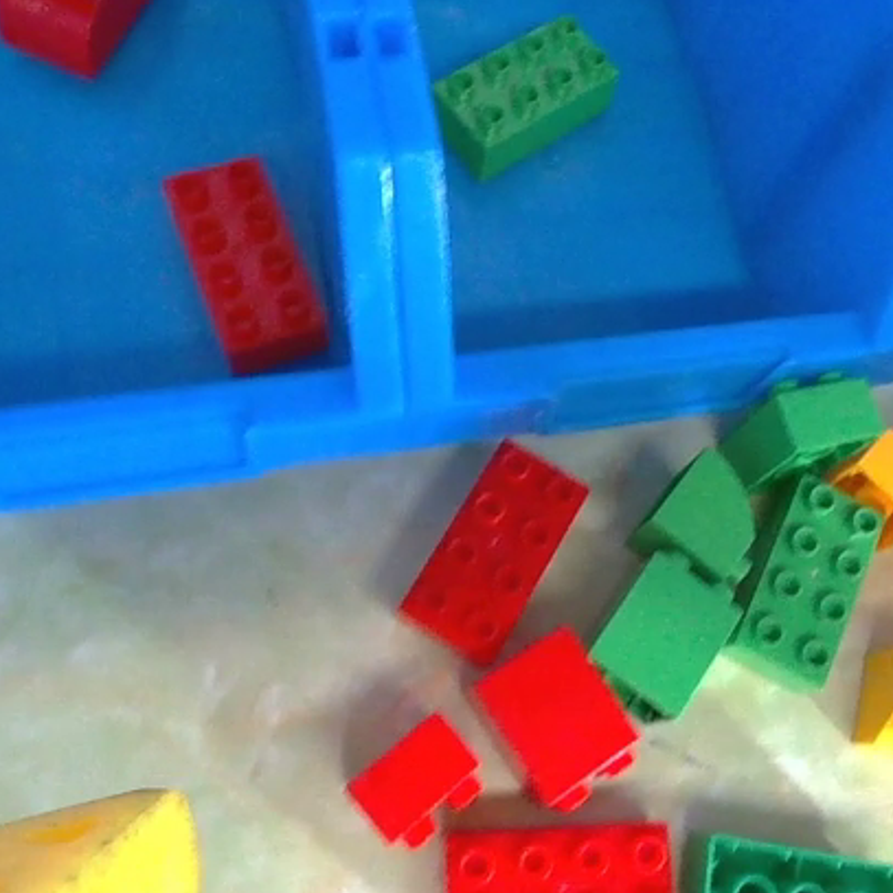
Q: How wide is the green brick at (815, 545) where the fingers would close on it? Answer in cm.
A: 3.4cm
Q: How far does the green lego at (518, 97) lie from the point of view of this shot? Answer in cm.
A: 29.6cm
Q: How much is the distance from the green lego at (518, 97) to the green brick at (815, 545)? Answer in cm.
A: 18.2cm
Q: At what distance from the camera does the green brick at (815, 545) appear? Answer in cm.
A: 27.4cm
